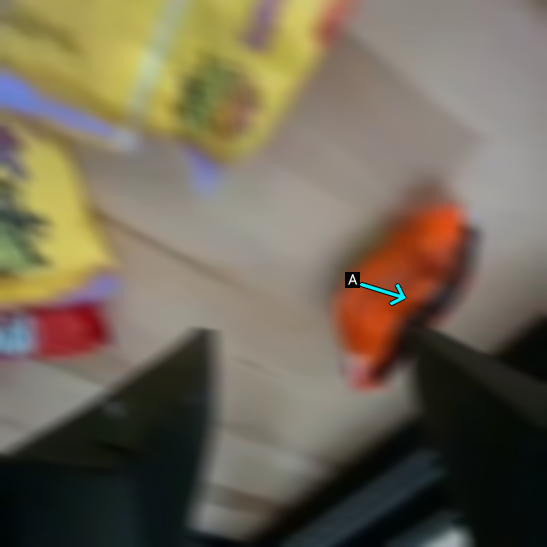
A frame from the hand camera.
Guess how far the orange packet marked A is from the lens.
about 178 millimetres
